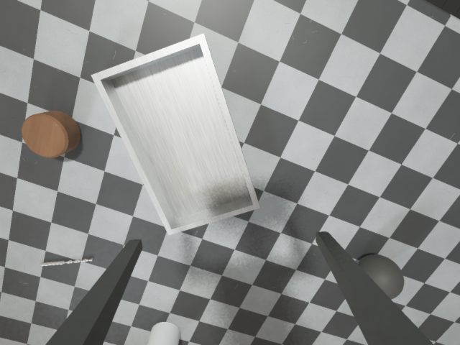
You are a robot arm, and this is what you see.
Q: in gripper frame, up/down to the drill bit? No need to be exact.
A: 0.10 m down
Q: sideways and vertical correction to aim the gripper at the tray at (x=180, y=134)? No need to be exact.
A: 0.04 m to the left, 0.03 m up
Q: Check which is nearer my gripper tips — the cylinder at (x=50, y=134) or the point at (x=451, y=39).
A: the cylinder at (x=50, y=134)
Q: How much lateral travel brings the tool tip in line with the ball? No need to be exact.
A: 0.14 m to the right
